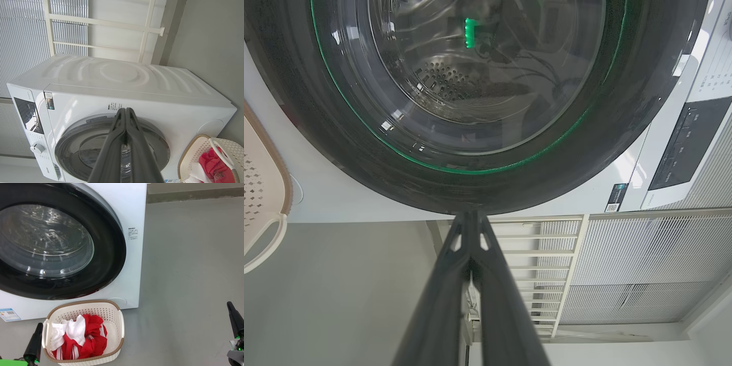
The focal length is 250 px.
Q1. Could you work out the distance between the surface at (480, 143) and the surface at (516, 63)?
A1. 137 mm

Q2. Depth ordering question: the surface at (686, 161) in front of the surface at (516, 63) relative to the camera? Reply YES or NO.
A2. NO

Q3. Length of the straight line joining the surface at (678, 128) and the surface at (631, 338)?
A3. 2736 mm

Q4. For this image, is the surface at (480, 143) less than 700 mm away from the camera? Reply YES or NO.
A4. YES

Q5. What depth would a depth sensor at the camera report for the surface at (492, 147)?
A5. 428 mm

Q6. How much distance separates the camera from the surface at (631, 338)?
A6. 2369 mm

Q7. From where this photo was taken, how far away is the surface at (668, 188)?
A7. 530 mm

